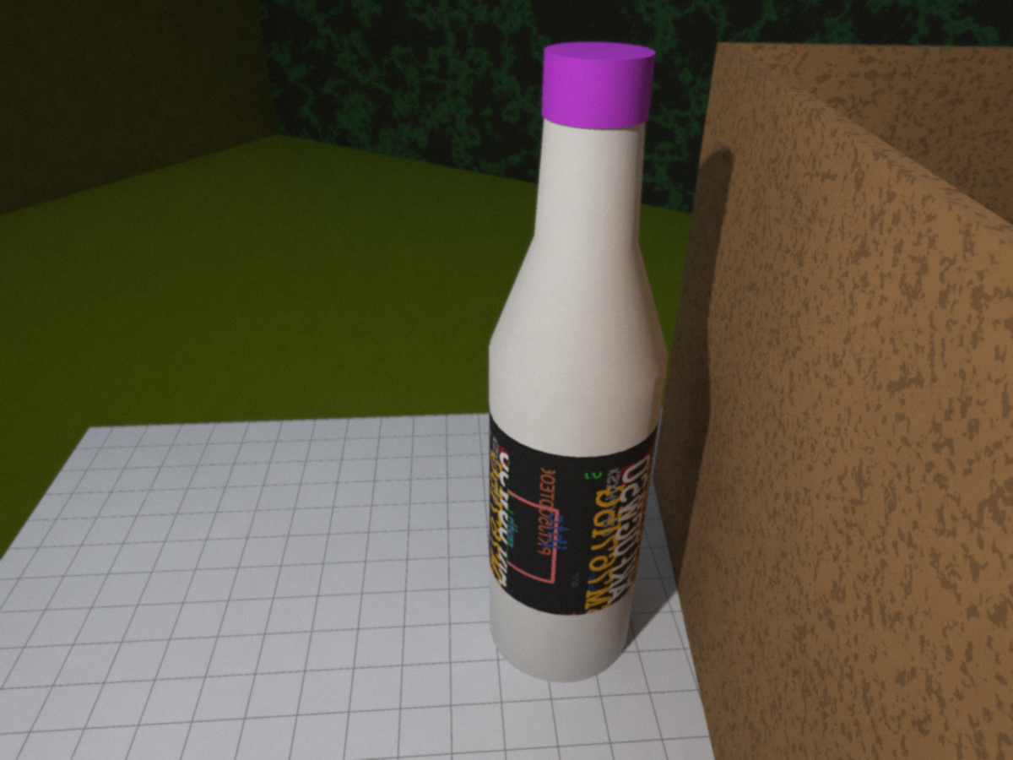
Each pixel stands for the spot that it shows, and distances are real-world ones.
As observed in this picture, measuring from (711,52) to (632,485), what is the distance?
306.0 centimetres

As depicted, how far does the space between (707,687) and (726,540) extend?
6.4 cm

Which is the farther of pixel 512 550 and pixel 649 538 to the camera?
pixel 649 538

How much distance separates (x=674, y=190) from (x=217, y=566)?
10.348 ft

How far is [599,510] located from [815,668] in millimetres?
86

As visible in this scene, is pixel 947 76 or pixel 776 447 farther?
pixel 947 76

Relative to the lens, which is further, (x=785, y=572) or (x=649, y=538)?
(x=649, y=538)

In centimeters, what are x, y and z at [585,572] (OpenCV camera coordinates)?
(2.8, 6.9, 26.8)

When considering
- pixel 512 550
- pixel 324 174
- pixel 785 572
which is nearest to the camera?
pixel 785 572

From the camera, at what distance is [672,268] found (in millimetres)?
2747

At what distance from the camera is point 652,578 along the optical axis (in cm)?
34.8

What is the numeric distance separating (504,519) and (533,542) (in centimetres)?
1.4

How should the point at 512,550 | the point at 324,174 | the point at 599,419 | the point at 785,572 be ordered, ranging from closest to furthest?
the point at 785,572 < the point at 599,419 < the point at 512,550 < the point at 324,174

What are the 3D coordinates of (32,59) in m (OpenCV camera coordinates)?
(-1.951, -1.318, 3.071)

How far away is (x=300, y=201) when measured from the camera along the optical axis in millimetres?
3327

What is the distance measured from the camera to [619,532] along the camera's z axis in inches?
10.37

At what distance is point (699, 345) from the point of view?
0.311 m

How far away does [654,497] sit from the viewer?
1.299ft

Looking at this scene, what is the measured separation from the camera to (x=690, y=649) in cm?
31.4

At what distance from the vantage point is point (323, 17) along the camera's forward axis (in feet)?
12.353

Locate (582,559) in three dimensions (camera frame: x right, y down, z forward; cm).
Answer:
(2.7, 6.3, 26.4)

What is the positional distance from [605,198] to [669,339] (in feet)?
7.026

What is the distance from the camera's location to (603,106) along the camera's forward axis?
0.644ft
